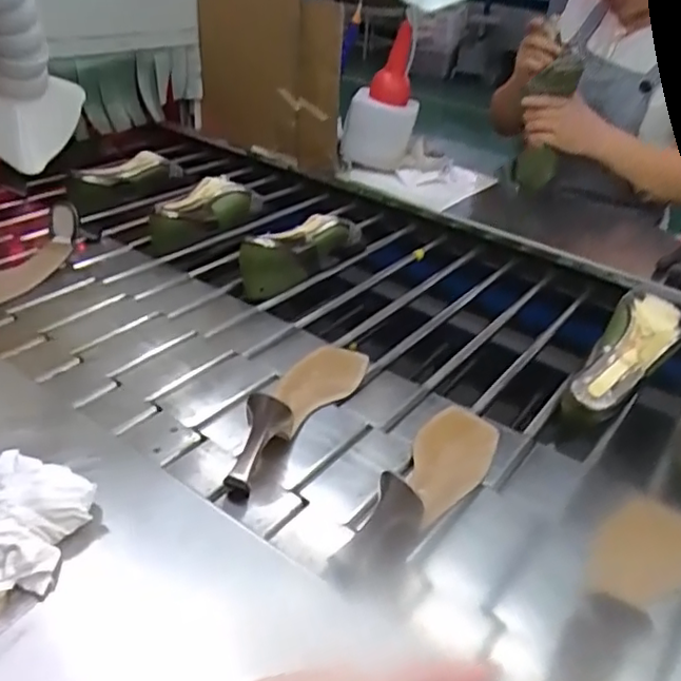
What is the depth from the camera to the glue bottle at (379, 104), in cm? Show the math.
Edge pixels: (409, 22), (362, 166)
Actual size across the view ~ 29.1 cm
Size in pixels = sqrt((409 - 362)**2 + (166 - 22)**2) = 151 px
Focal length ~ 650 px
Distance from the camera = focal length * actual size / size in pixels = 650 * 29.1 / 151 = 125.3 cm
